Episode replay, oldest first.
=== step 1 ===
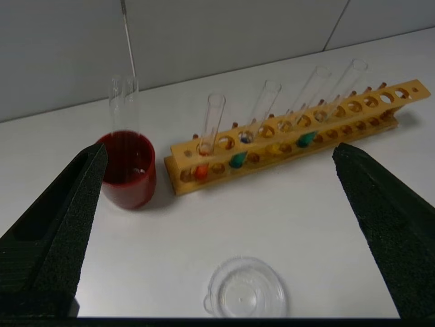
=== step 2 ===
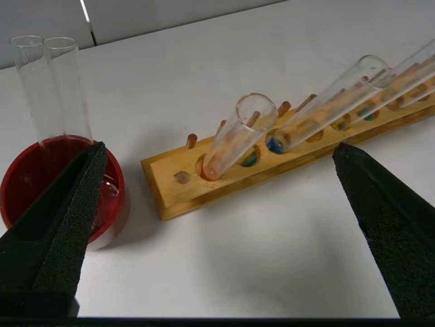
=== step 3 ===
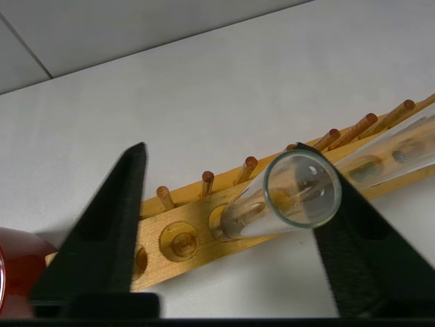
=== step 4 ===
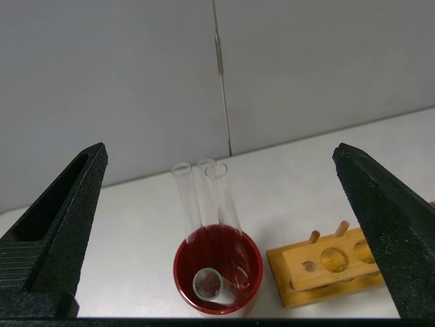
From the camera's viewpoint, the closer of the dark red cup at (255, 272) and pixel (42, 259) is pixel (42, 259).
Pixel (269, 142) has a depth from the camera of 452 millimetres.
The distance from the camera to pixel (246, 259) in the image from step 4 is 297 millimetres.
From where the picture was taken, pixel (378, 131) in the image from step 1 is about 533 millimetres away.
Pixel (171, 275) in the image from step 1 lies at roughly 381 millimetres from the camera.
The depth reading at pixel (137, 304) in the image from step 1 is 359 millimetres.
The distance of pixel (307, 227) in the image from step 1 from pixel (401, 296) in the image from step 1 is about 362 millimetres.
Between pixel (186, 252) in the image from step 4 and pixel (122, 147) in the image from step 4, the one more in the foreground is pixel (186, 252) in the image from step 4.
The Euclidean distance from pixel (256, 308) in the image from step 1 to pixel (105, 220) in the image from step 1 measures 234 millimetres.
